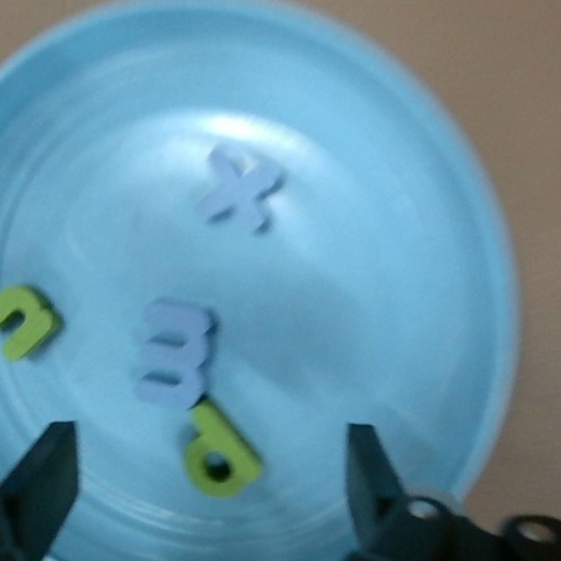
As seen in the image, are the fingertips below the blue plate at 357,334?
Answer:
yes
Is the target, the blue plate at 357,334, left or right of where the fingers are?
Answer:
right
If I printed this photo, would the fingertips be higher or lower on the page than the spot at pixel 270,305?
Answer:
lower
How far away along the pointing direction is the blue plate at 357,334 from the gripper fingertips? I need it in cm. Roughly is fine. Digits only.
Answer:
2
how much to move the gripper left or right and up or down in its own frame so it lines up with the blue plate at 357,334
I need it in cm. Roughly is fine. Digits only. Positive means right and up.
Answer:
5, 3
